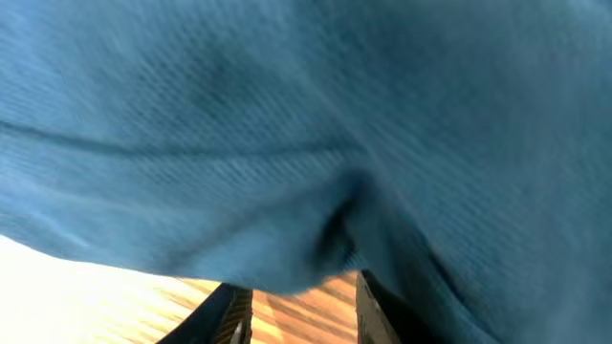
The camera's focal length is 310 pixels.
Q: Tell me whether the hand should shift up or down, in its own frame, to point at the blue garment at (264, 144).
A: Move the gripper up.
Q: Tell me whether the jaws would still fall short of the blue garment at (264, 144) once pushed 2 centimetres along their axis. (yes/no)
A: No
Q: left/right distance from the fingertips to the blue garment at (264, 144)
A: About 11 millimetres left, I think.
